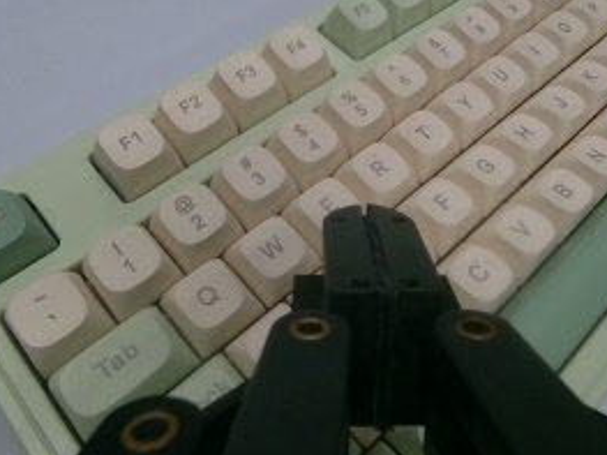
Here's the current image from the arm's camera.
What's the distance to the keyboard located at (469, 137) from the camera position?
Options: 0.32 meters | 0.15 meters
0.15 meters

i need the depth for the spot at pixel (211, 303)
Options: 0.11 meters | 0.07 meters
0.11 meters

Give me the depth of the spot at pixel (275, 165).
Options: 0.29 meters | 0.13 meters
0.13 meters

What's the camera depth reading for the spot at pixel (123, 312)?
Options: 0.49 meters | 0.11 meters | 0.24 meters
0.11 meters

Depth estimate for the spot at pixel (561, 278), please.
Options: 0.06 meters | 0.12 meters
0.12 meters

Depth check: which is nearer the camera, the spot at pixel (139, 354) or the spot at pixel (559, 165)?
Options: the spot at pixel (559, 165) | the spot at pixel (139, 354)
the spot at pixel (139, 354)

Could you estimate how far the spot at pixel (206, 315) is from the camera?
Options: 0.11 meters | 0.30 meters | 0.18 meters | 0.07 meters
0.11 meters

